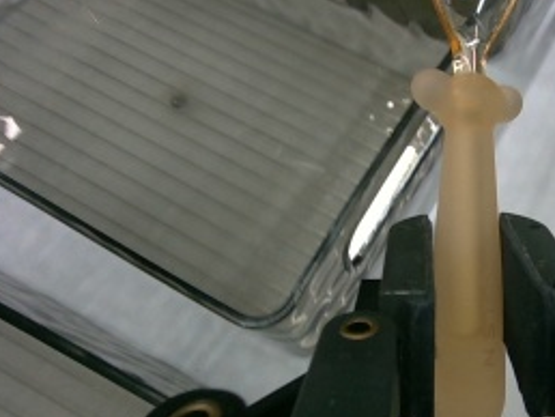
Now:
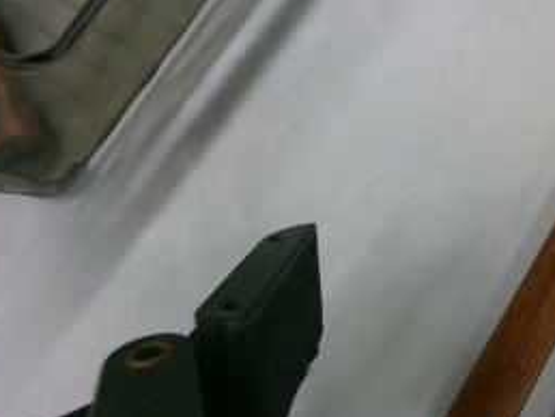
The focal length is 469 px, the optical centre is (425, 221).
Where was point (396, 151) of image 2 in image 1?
out of view
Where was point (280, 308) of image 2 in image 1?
on the gripper
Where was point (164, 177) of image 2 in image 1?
out of view
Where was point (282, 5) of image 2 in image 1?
out of view
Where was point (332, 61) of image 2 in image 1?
out of view
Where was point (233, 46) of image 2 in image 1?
out of view
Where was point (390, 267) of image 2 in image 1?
out of view
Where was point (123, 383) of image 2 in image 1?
on the gripper
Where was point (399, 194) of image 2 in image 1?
out of view
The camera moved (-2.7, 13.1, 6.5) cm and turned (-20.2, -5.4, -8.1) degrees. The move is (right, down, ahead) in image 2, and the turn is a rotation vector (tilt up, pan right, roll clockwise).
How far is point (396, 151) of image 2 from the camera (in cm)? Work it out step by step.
Match in image 1: out of view, so can't triangulate
Depth by eye ≈ 13.2 cm
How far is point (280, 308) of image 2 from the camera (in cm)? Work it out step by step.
Match in image 1: it moves with the camera, so can't triangulate
Depth by eye ≈ 7.4 cm
